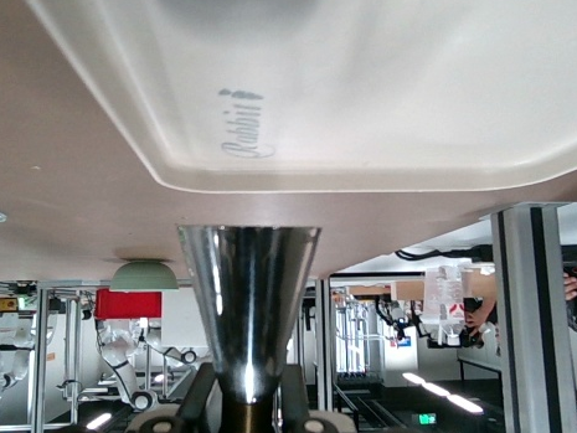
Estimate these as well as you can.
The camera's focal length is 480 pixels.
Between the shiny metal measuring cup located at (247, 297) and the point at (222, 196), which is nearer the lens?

The shiny metal measuring cup located at (247, 297).

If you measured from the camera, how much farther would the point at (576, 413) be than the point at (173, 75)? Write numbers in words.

Eight inches.

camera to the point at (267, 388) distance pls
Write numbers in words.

Five inches.

